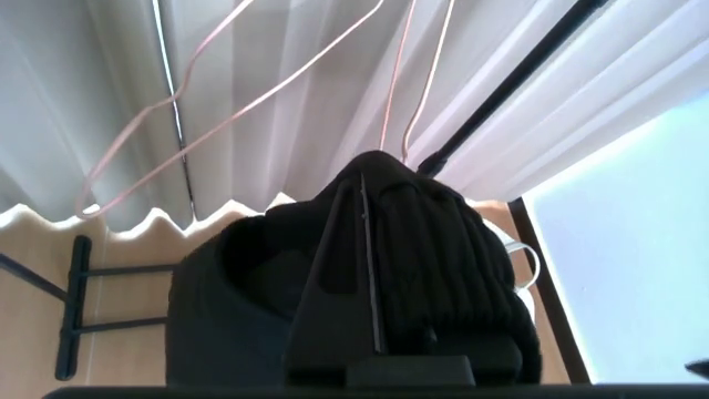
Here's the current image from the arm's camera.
Query: How far away from the viewer does the point at (x=300, y=79) sit? Use centimeters. No need to be exact. Number only.
Result: 71
Query: Check whether the distance from the camera to the point at (x=613, y=71) is below 33 cm.
Result: Nope
Query: Guess how far the point at (x=30, y=381) is from the lens. Use centimeters. No need to be exact. Number only.
Result: 93
Query: Report the depth value at the point at (x=53, y=39). Use centimeters. No need to be exact. Number only.
Result: 59
Query: how much deeper in the frame is the point at (x=139, y=356) than the point at (x=425, y=82)
Use centimeters. No need to be exact. Number only.
Result: 28
Query: How far do you reckon the point at (x=53, y=39) is from the point at (x=300, y=79)? Use centimeters. No need to be exact. Number only.
Result: 41
Query: At what distance from the camera does the point at (x=690, y=272) appear? Use centimeters. No need to be exact. Number only.
Result: 109
